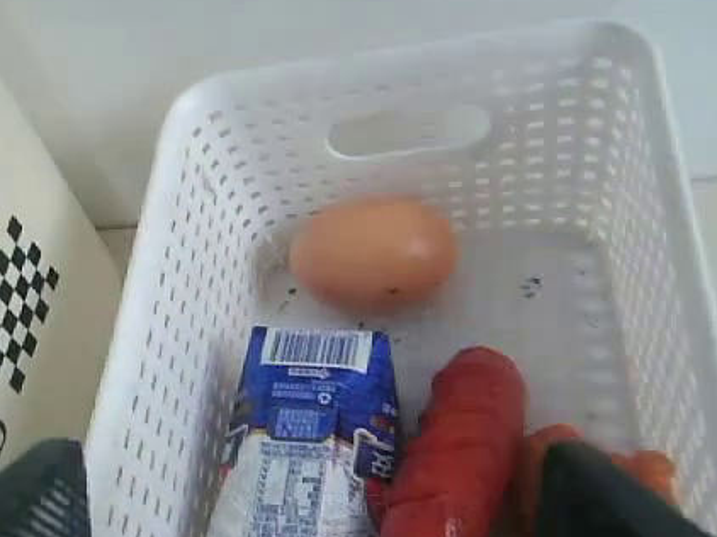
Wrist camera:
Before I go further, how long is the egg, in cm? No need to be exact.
6
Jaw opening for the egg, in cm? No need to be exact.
4
